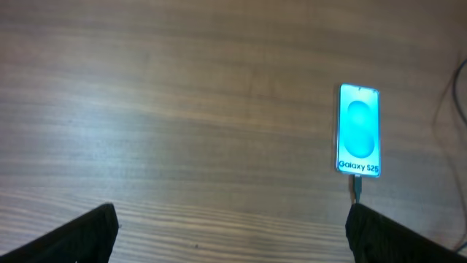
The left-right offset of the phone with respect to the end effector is 0.197 meters right.
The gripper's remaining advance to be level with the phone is 0.251 meters.
